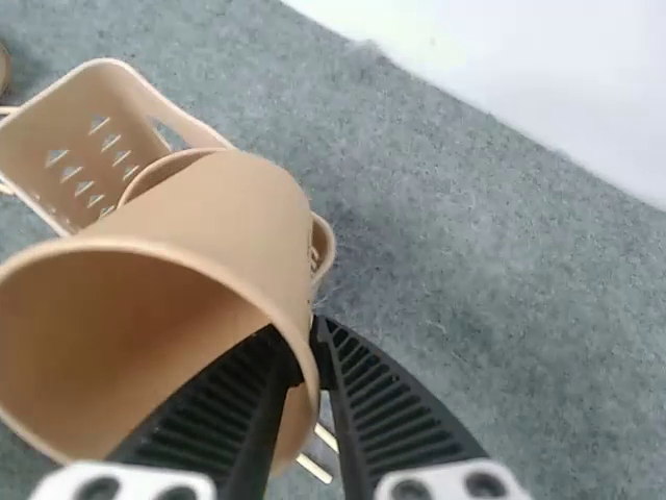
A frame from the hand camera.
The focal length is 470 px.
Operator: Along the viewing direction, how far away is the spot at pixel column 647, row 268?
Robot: 14.9 inches
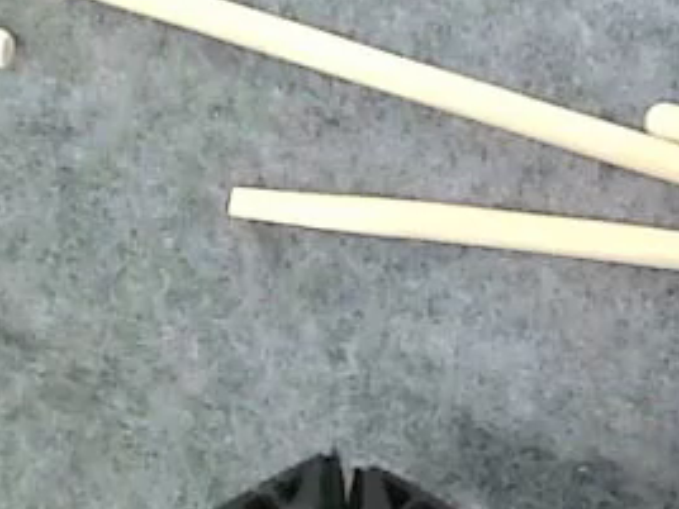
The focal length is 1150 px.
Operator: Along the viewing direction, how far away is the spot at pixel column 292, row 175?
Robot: 6.7 inches
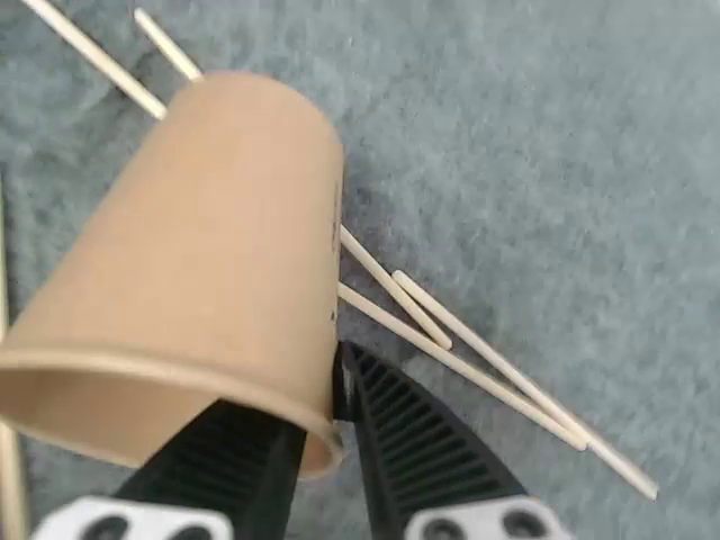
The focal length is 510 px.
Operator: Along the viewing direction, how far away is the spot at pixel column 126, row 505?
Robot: 2.9 inches
